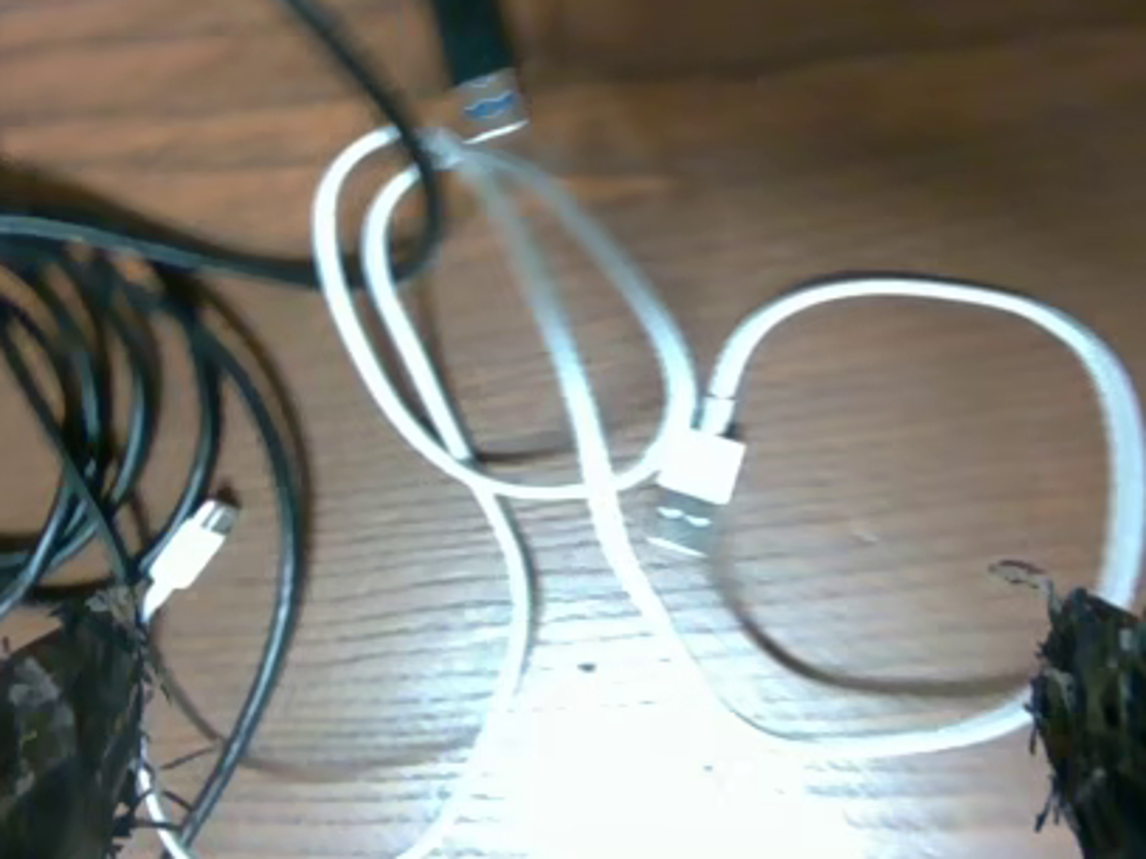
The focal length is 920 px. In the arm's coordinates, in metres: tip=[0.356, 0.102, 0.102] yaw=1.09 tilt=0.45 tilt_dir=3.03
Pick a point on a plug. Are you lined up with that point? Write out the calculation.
Plug: pixel (480, 52)
Where the gripper would land: (656, 510)
Error right in the image ≈ -0.039 m
Error up in the image ≈ 0.103 m
Image right, in the arm's axes = (cos(yaw), sin(yaw)) = (cos(1.09), sin(1.09)) = (0.462, 0.887)
Image up, in the arm's axes = (-sin(yaw), cos(yaw)) = (-0.887, 0.462)
Move = error right * image right + error up * image up = -0.039 * (0.462, 0.887) + 0.103 * (-0.887, 0.462) = (-0.109, 0.013) m
Goal = tip + move = (0.356, 0.102) + (-0.109, 0.013) = (0.247, 0.115) m
Length of the move = sqrt((-0.109)^2 + 0.013^2) = 0.110 m
Lined up (within 0.02 m)? 0.110 >= 0.02, so no
